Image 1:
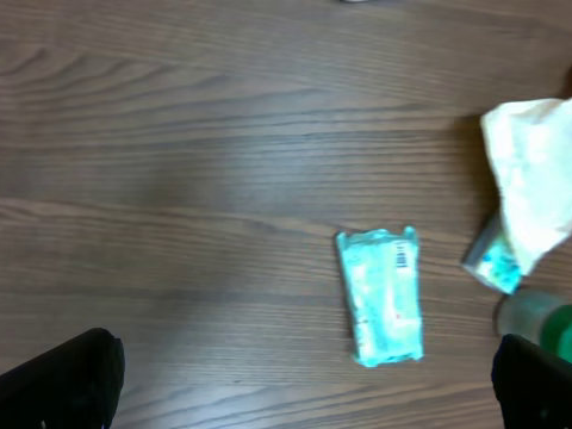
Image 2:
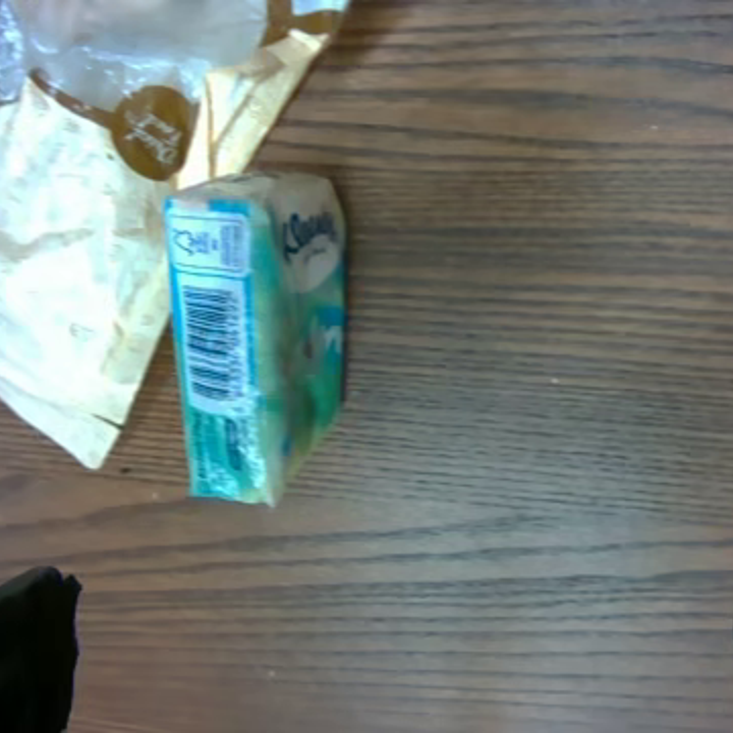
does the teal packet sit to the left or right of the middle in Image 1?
right
